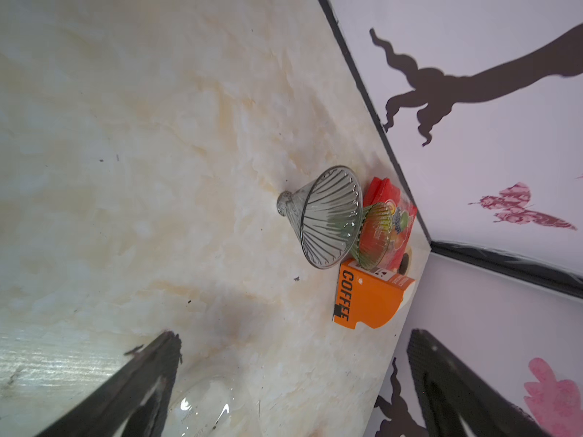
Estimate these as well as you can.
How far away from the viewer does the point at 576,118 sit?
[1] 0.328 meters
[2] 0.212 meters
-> [1]
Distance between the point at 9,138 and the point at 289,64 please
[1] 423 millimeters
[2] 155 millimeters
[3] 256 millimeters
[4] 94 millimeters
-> [3]
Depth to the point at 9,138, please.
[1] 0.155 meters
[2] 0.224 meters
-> [1]
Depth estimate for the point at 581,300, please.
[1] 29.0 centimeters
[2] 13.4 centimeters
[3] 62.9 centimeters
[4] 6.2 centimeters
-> [3]
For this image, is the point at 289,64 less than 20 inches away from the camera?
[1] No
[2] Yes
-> [2]
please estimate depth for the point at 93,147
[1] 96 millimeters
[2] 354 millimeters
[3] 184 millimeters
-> [3]
